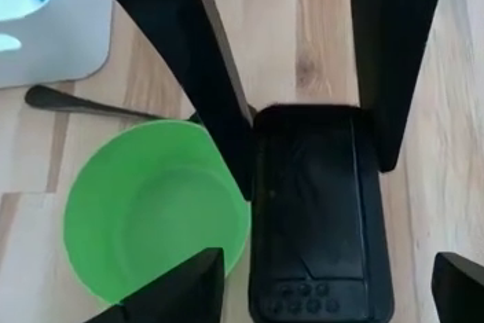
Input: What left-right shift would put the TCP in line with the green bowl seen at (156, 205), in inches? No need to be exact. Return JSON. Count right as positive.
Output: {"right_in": -4}
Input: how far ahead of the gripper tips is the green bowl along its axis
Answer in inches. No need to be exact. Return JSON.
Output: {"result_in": 8}
